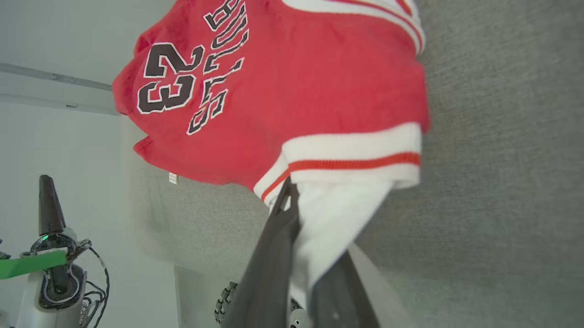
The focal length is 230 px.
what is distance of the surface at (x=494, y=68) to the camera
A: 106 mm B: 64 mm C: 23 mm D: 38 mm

A

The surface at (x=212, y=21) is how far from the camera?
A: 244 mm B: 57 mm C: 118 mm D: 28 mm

A

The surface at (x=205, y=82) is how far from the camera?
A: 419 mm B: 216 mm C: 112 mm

B

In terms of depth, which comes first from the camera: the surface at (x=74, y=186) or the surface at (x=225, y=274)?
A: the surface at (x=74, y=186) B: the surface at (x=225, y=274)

B

